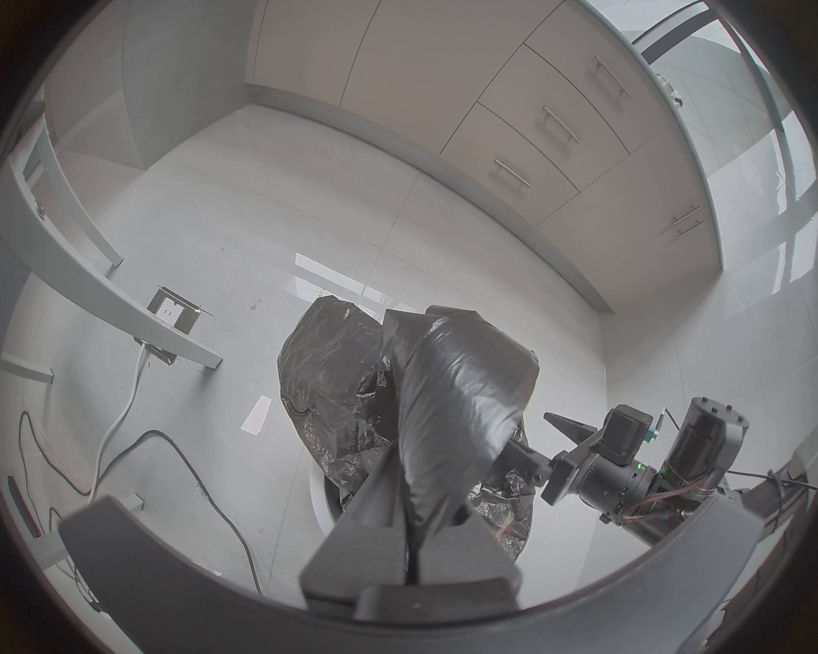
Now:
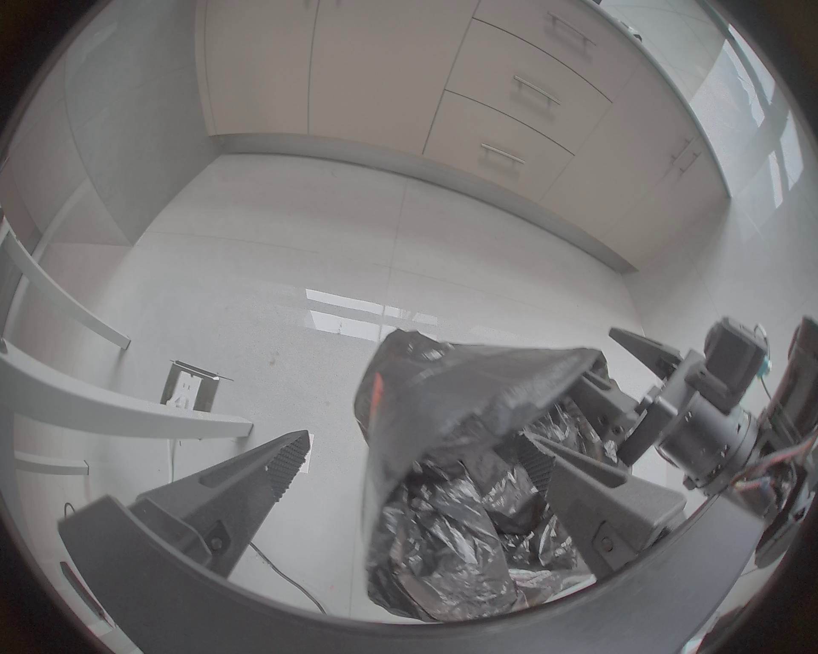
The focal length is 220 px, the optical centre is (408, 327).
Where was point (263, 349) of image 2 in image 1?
[248, 294]
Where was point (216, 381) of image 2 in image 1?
[197, 313]
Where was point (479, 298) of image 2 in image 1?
[454, 297]
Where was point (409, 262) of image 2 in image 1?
[399, 249]
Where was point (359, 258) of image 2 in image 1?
[355, 233]
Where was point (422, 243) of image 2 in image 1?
[416, 235]
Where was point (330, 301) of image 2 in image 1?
[319, 266]
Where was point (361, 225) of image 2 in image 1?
[365, 204]
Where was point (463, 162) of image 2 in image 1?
[475, 171]
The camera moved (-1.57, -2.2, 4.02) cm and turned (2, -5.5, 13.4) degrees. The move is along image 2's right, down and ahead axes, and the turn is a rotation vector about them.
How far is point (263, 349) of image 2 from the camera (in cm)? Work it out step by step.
Match in image 1: (248, 294)
Lens distortion: too large to triangulate
Estimated depth ≈ 36.0 cm
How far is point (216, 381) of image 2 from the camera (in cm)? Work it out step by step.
Match in image 1: (197, 313)
Lens distortion: too large to triangulate
Estimated depth ≈ 31.1 cm
